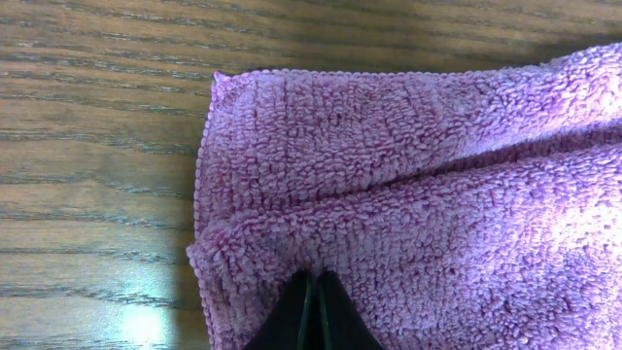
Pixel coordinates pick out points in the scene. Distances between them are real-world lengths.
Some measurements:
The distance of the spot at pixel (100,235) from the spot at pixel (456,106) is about 11.0 cm.
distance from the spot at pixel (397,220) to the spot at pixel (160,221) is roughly 6.9 cm
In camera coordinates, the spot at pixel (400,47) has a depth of 10.2 cm.
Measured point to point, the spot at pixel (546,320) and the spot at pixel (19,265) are 15.8 cm apart.
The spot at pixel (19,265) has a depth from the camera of 8.7 cm.
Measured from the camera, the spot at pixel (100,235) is 9.0 cm away.
